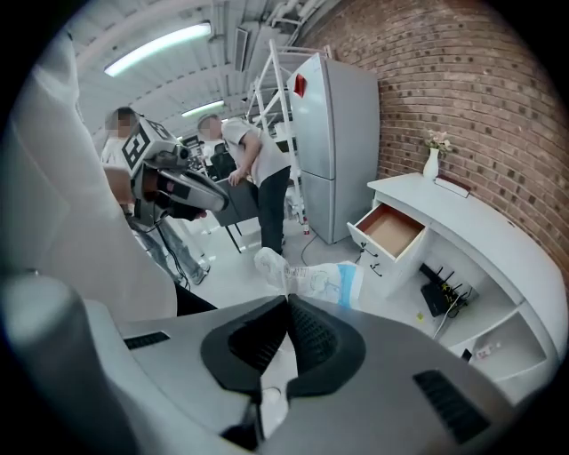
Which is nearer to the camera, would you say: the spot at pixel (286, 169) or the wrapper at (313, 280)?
wrapper at (313, 280)

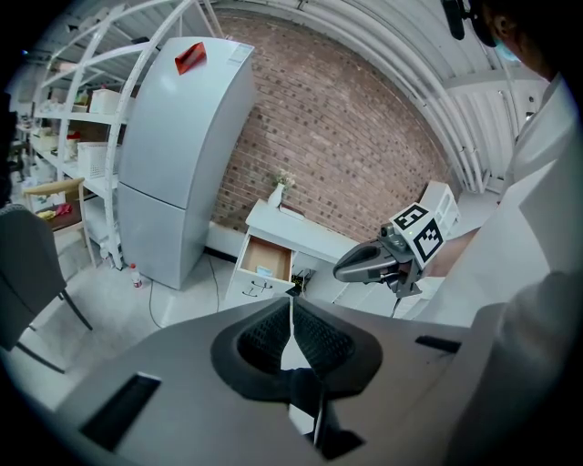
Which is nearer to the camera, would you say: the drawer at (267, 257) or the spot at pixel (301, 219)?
drawer at (267, 257)

